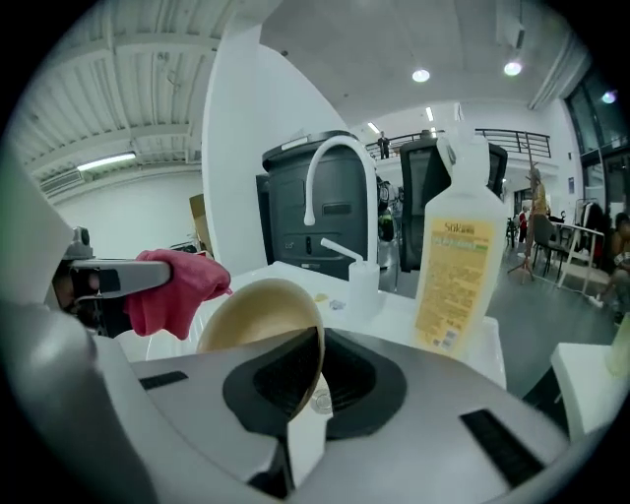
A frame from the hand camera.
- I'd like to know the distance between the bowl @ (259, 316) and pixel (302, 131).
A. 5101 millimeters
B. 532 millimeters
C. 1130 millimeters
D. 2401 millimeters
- D
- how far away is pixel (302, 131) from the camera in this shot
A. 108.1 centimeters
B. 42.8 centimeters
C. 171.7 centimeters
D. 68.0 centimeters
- C
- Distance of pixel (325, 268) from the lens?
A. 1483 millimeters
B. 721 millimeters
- B
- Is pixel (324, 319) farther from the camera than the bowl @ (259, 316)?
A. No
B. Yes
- B
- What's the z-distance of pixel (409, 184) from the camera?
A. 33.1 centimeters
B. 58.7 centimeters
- B
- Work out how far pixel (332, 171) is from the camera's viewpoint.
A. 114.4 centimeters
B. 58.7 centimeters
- B
